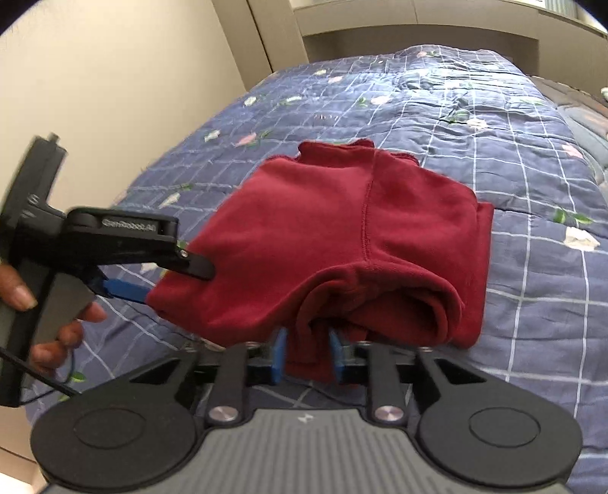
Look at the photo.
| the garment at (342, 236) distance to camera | 20 cm |
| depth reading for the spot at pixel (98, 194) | 104 cm |
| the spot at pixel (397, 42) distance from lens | 133 cm |
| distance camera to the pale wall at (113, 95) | 94 cm |
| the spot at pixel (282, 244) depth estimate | 21 cm |
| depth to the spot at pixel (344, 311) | 17 cm |
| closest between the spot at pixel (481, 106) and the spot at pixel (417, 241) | The spot at pixel (417, 241) |
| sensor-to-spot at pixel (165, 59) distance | 110 cm |
